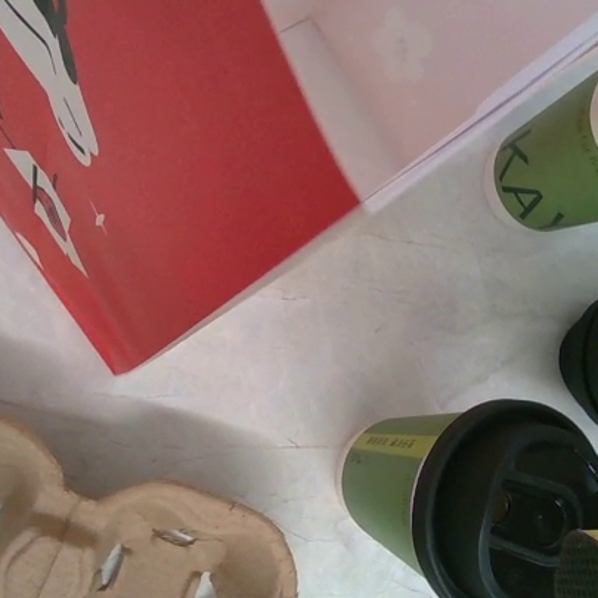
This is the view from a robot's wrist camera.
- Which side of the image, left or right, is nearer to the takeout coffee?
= right
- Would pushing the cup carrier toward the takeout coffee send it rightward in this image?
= yes
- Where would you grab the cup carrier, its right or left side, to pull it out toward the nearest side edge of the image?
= left
